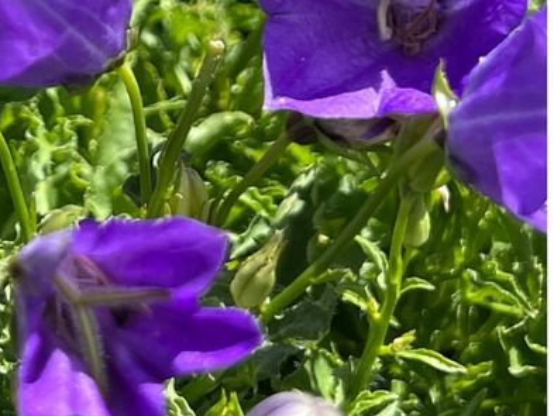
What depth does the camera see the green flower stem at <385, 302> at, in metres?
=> approximately 0.331 m
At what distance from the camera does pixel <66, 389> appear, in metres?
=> approximately 0.278 m
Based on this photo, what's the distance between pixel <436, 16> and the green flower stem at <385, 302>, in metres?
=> approximately 0.046 m
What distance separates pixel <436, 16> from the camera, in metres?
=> approximately 0.306 m
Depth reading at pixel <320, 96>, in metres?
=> approximately 0.302 m
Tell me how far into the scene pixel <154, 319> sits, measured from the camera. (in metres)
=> approximately 0.283 m
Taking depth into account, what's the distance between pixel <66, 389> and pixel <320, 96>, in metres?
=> approximately 0.050 m
